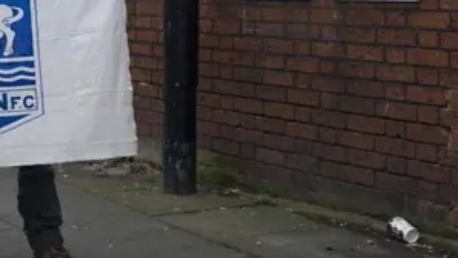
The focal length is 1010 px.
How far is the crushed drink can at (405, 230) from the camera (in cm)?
536.9
